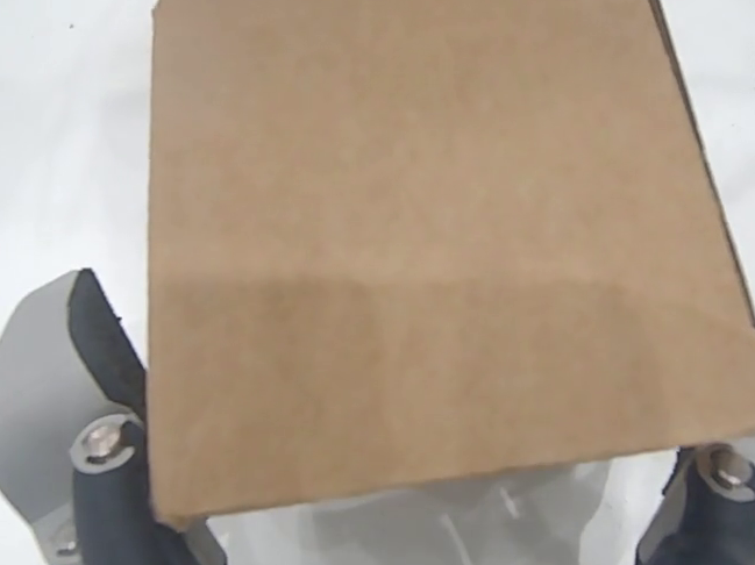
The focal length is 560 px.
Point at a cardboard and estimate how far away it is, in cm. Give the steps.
Pixel: (439, 224)
Endpoints: (149, 245), (706, 161)
Span in pixels = √((706 - 149)² + (245 - 161)²) = 563 px
Physical span ≈ 8.0 cm
Distance from the camera = focal length · physical span / span in pixels = 560 · 8.0 / 563 = 8.0 cm
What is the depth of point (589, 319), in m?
0.073
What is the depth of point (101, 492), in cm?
7.2
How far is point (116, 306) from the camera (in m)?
0.157
